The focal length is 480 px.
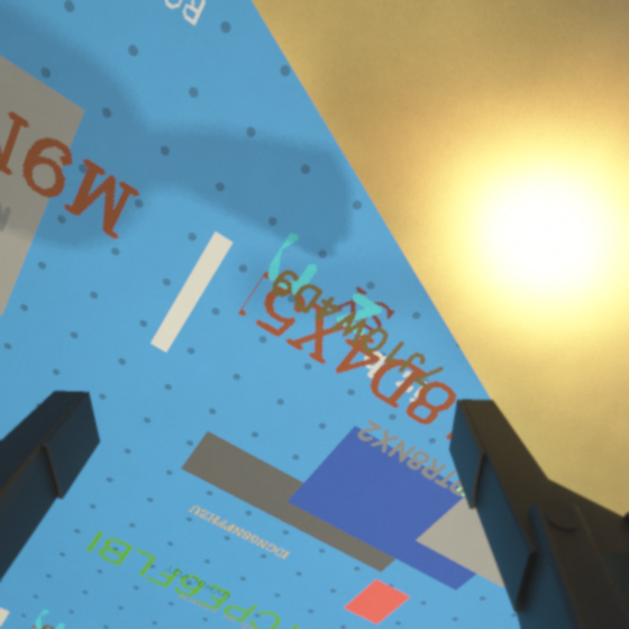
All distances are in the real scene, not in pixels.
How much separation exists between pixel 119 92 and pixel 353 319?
0.106m

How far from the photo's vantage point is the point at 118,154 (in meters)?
0.154

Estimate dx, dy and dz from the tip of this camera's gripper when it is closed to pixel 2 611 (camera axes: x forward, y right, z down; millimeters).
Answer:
(159, -162, 140)

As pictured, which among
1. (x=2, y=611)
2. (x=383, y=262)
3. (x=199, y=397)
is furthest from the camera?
(x=2, y=611)

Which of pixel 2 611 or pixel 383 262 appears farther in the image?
pixel 2 611

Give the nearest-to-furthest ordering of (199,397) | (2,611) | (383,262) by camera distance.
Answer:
1. (383,262)
2. (199,397)
3. (2,611)

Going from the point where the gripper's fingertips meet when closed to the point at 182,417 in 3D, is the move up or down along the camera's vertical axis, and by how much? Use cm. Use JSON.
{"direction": "down", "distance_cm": 2.0}

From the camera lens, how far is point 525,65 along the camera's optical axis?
0.448 feet

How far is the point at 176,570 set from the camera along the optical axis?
9.37 inches

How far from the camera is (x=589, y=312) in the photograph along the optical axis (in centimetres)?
16.7

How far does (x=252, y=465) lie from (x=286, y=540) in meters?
0.047

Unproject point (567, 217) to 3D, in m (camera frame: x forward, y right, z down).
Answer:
(0.154, 0.082, -0.031)

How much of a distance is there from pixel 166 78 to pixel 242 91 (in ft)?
0.076

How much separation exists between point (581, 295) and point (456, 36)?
9.4cm

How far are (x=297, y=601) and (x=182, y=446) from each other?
0.358 feet

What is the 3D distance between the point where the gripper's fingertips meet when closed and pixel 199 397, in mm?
99

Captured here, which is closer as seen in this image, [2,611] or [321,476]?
[321,476]

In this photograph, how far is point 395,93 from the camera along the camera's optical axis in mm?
142

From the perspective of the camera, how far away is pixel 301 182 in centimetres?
15.4

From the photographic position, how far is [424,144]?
147mm

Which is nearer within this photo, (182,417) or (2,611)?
(182,417)

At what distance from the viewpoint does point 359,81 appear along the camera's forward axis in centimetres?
14.1

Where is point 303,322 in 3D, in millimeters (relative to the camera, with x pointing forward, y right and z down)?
(176, -4, 3)

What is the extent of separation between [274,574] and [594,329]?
0.184 meters

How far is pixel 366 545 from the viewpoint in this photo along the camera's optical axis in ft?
0.731

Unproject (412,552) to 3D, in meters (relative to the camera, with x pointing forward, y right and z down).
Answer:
(0.223, 0.046, 0.111)

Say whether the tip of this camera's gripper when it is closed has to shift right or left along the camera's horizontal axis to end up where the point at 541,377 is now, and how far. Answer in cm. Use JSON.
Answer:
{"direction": "right", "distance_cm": 9.5}
